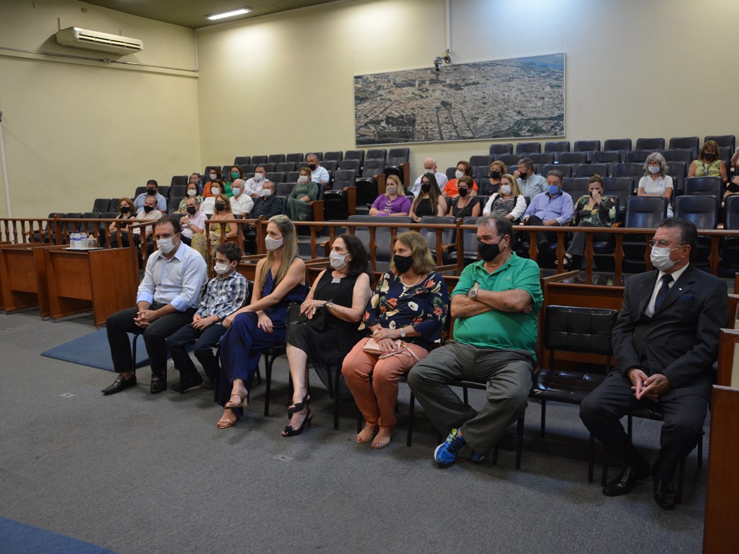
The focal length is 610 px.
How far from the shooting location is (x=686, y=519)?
2.41 m

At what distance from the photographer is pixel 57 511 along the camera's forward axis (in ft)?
8.60

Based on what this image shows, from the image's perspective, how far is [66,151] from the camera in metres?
11.0

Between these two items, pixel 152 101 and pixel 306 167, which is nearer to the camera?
pixel 306 167

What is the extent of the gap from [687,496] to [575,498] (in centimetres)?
46

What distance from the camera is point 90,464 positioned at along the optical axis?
308cm

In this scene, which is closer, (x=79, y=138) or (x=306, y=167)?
(x=306, y=167)

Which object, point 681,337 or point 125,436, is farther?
point 125,436

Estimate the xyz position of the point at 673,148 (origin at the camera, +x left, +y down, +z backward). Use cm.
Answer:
(-404, -171, -816)

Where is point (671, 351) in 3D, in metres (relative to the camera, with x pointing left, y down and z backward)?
(-1.34, 0.33, -2.72)

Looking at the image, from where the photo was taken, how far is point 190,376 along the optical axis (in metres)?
4.13

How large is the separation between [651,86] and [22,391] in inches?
335

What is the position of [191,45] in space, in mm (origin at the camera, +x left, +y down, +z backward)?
(3762, -4912, -13023)

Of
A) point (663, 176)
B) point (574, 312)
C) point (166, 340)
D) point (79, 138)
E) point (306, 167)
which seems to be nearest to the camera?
point (574, 312)

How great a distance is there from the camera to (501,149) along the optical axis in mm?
9336

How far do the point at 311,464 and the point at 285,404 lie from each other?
2.93 feet

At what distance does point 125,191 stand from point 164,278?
8.49 m

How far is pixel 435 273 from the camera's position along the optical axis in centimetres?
340

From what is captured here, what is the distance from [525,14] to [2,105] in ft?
28.0

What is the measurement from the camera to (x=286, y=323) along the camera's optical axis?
3.86 meters

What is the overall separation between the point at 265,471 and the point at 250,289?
1.68m

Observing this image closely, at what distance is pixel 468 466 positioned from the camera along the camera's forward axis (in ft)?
9.67

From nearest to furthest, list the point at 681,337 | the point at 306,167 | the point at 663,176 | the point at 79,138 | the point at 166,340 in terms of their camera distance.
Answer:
the point at 681,337
the point at 166,340
the point at 663,176
the point at 306,167
the point at 79,138
